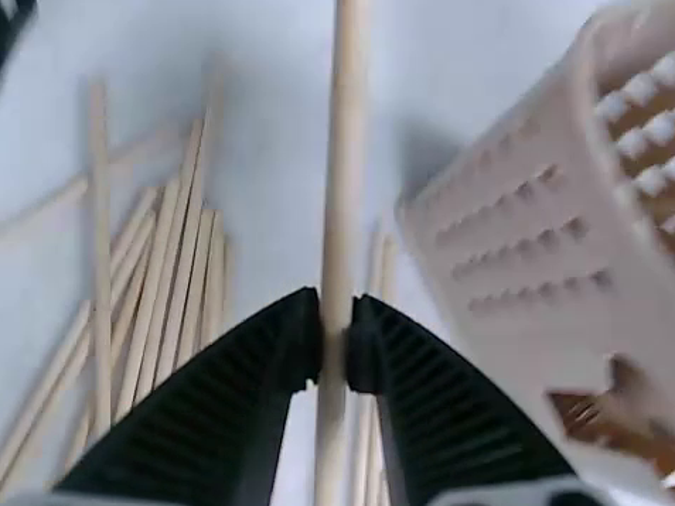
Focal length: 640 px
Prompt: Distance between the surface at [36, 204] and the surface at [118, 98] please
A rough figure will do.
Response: Approximately 60 millimeters

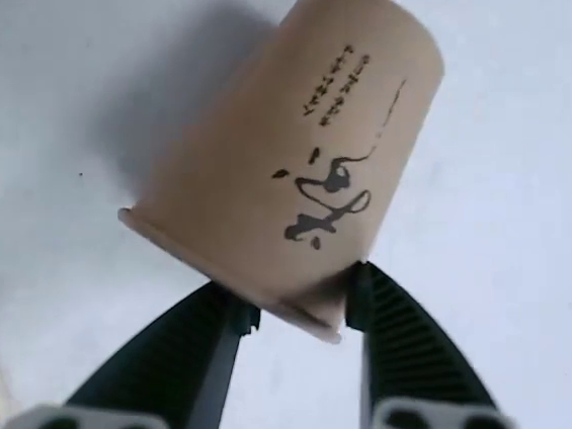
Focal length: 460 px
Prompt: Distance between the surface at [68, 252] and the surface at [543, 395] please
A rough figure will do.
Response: Approximately 294 millimeters

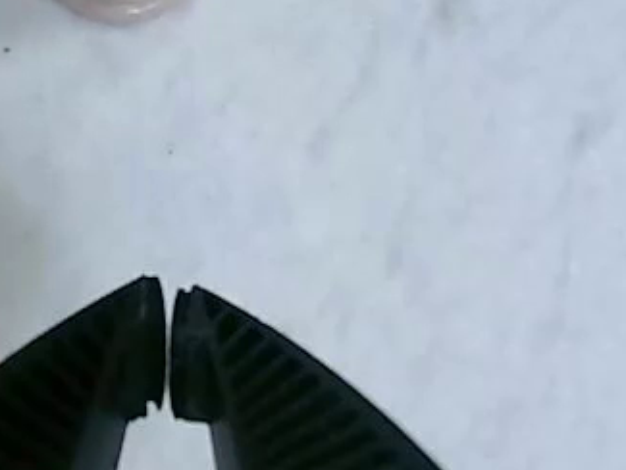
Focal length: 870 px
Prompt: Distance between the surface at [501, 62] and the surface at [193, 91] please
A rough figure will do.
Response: Approximately 81 millimeters

